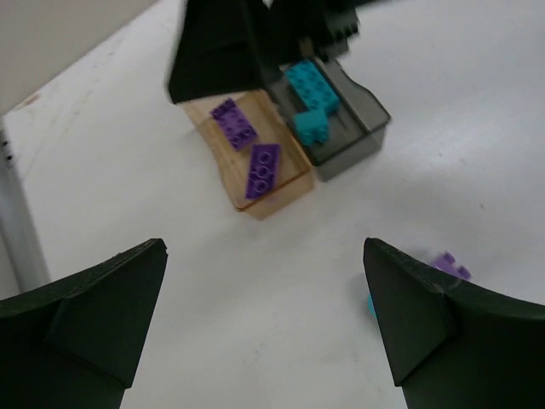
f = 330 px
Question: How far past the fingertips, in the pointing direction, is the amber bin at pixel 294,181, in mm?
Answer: about 126 millimetres

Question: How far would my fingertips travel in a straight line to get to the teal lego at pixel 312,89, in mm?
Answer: about 260 millimetres

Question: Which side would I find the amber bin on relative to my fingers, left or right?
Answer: right

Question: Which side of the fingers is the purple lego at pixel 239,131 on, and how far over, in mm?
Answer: 33 millimetres to the left

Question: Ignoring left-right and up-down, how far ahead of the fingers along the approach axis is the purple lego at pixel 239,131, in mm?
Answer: about 219 millimetres

